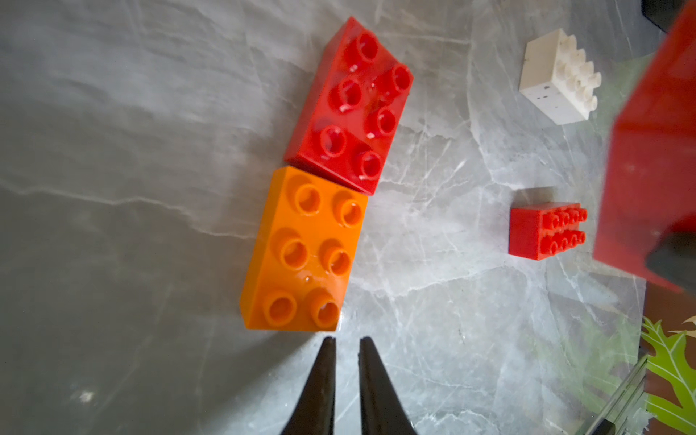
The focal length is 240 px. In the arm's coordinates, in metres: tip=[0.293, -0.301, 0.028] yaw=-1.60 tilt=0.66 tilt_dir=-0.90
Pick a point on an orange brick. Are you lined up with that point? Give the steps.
Orange brick: at (306, 250)
Where the gripper would land, going straight down: (327, 333)
Gap right in the image ~ -0.018 m
Gap up in the image ~ 0.041 m
Image right, in the arm's axes = (cos(yaw), sin(yaw)) = (cos(-1.60), sin(-1.60)) = (-0.029, -1.000)
Image up, in the arm's axes = (-sin(yaw), cos(yaw)) = (1.000, -0.029)
Move = gap right * image right + gap up * image up = -0.018 * (-0.029, -1.000) + 0.041 * (1.000, -0.029) = (0.042, 0.017) m
New position = tip + move = (0.293, -0.301) + (0.042, 0.017) = (0.335, -0.284) m
Length of the move = sqrt(0.042**2 + 0.017**2) = 0.045 m
Lined up (within 0.02 m)? 0.045 >= 0.02, so no
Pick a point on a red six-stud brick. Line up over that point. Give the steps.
Red six-stud brick: at (352, 105)
Where the gripper would land, going straight down: (327, 333)
Gap right in the image ~ -0.002 m
Gap up in the image ~ 0.085 m
Image right, in the arm's axes = (cos(yaw), sin(yaw)) = (cos(-1.60), sin(-1.60)) = (-0.029, -1.000)
Image up, in the arm's axes = (-sin(yaw), cos(yaw)) = (1.000, -0.029)
Move = gap right * image right + gap up * image up = -0.002 * (-0.029, -1.000) + 0.085 * (1.000, -0.029) = (0.085, 0.000) m
New position = tip + move = (0.293, -0.301) + (0.085, 0.000) = (0.378, -0.301) m
Length of the move = sqrt(0.085**2 + 0.000**2) = 0.085 m
Lined up before the move (within 0.02 m)? 0.085 >= 0.02, so no
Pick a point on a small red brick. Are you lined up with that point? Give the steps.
Small red brick: at (542, 232)
Where the gripper would land, going straight down: (327, 333)
Gap right in the image ~ 0.150 m
Gap up in the image ~ 0.035 m
Image right, in the arm's axes = (cos(yaw), sin(yaw)) = (cos(-1.60), sin(-1.60)) = (-0.029, -1.000)
Image up, in the arm's axes = (-sin(yaw), cos(yaw)) = (1.000, -0.029)
Move = gap right * image right + gap up * image up = 0.150 * (-0.029, -1.000) + 0.035 * (1.000, -0.029) = (0.031, -0.151) m
New position = tip + move = (0.293, -0.301) + (0.031, -0.151) = (0.324, -0.452) m
Length of the move = sqrt(0.031**2 + (-0.151)**2) = 0.154 m
Lined up (within 0.02 m)? 0.154 >= 0.02, so no
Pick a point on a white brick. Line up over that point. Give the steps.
White brick: at (557, 81)
Where the gripper would land, going straight down: (327, 333)
Gap right in the image ~ 0.150 m
Gap up in the image ~ 0.125 m
Image right, in the arm's axes = (cos(yaw), sin(yaw)) = (cos(-1.60), sin(-1.60)) = (-0.029, -1.000)
Image up, in the arm's axes = (-sin(yaw), cos(yaw)) = (1.000, -0.029)
Move = gap right * image right + gap up * image up = 0.150 * (-0.029, -1.000) + 0.125 * (1.000, -0.029) = (0.121, -0.154) m
New position = tip + move = (0.293, -0.301) + (0.121, -0.154) = (0.414, -0.455) m
Length of the move = sqrt(0.121**2 + (-0.154)**2) = 0.196 m
Lined up before the move (within 0.02 m)? 0.196 >= 0.02, so no
